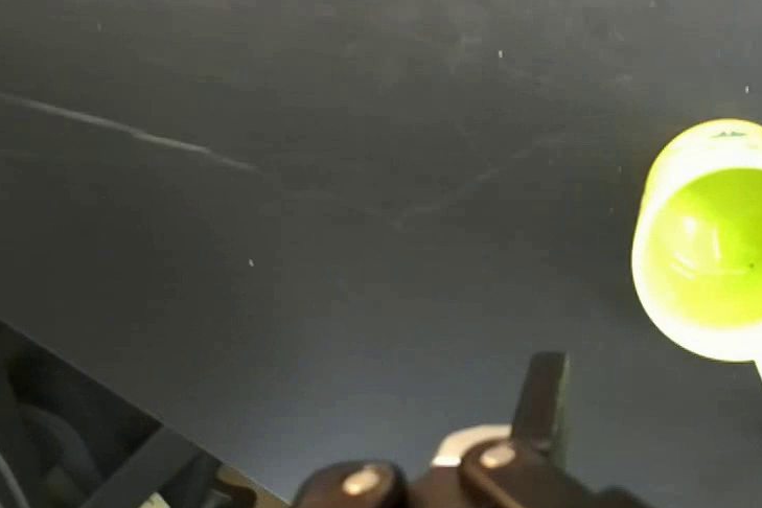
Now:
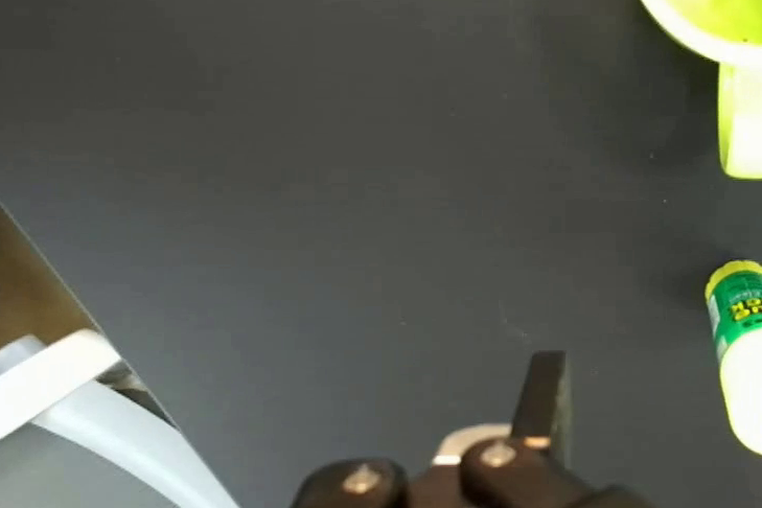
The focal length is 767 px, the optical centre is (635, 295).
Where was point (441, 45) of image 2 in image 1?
[548, 331]
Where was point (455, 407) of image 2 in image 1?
out of view
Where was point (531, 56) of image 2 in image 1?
[609, 317]
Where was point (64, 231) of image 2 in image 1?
out of view
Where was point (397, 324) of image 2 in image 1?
out of view
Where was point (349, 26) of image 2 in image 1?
[484, 340]
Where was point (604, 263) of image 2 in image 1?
[708, 427]
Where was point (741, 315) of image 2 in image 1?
out of view
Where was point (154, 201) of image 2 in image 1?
hidden
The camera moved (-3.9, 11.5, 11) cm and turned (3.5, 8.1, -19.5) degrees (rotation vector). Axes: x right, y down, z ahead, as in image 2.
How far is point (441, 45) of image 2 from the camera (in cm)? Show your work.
Same point in image 1: (548, 331)
Lens distortion: small
With the camera's turn undone = (548, 331) rotated by (-3.5, -8.1, 19.5) degrees = (422, 328)
Disparity in y = 328 − 45 = 283 px
Pixels from centre = 328 − 295 = 33 px
Depth = (focal length × move down − pixels from centre × move ahead) ÷ disparity = (767 × 11.5 − 33 × 11) ÷ 283 = (8820.5 − 363) ÷ 283 = 8457.5 ÷ 283 = 29.9 cm
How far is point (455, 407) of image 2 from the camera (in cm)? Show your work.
Same point in image 1: out of view, so can't triangulate
Depth by eye ≈ 34.7 cm
